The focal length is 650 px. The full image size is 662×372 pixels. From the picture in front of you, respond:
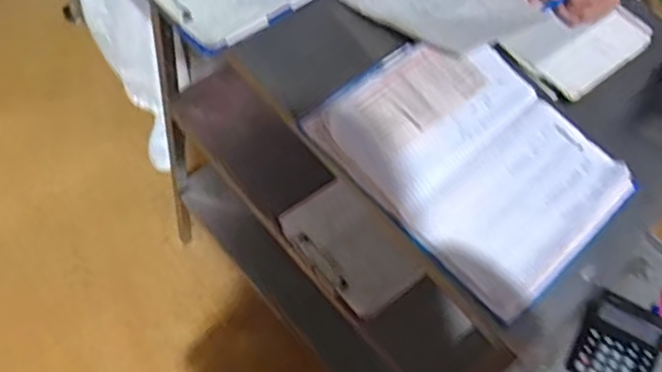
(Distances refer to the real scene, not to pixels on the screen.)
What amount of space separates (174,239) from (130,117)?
472 millimetres

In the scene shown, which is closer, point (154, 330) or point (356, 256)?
point (356, 256)

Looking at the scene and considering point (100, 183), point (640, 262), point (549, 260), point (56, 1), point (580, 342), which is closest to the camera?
point (549, 260)

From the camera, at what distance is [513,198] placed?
0.828 meters

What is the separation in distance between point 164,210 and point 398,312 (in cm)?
99.6

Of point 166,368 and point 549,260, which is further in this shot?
point 166,368

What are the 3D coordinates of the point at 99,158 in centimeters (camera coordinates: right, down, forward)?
(-70.3, -8.4, 196.9)

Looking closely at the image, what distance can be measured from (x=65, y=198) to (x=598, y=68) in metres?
1.462

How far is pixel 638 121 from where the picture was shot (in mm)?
956

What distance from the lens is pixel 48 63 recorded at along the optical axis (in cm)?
215.9

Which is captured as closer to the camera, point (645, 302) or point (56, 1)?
point (645, 302)

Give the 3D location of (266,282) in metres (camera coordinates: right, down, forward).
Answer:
(-0.145, 0.215, 1.458)

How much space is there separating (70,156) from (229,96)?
3.117 ft

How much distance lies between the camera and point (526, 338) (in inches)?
29.73

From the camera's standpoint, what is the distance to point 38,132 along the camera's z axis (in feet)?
6.626

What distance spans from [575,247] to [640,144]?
0.797 feet

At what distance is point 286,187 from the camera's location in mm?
1295

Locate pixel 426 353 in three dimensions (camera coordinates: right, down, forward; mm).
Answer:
(152, 266, 1040)

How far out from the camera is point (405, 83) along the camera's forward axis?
850mm

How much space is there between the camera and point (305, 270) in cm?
114.7

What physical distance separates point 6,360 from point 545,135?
4.503ft

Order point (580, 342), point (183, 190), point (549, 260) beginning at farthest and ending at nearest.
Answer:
point (183, 190)
point (580, 342)
point (549, 260)

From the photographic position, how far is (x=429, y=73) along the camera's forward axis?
2.846 feet
